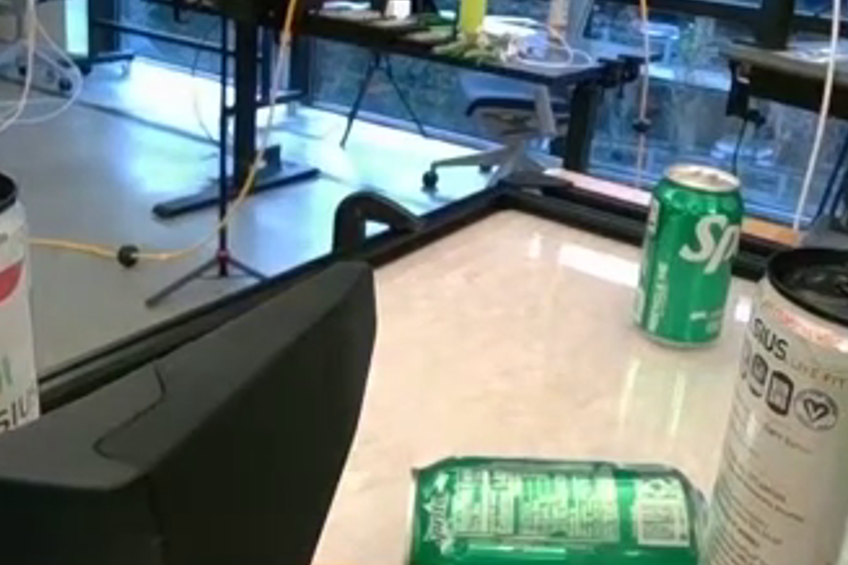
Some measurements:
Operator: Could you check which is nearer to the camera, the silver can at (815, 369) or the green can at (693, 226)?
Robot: The silver can
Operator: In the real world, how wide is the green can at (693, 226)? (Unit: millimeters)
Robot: 59 millimetres
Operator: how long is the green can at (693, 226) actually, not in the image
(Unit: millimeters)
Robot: 127 millimetres
